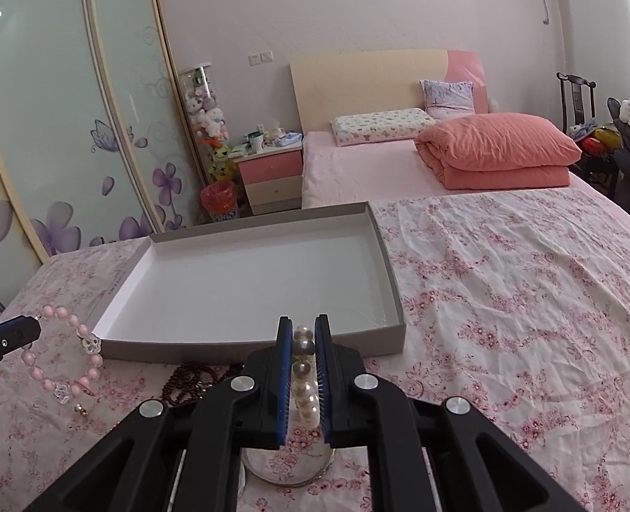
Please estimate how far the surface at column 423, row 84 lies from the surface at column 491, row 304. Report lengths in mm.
approximately 2058 millimeters
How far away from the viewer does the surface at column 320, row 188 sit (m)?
approximately 1.259 meters
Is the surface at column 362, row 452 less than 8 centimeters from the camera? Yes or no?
no
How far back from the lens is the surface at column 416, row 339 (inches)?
approximately 9.1 inches
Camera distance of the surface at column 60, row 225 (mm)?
approximately 875 millimeters
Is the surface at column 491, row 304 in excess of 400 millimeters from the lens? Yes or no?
no
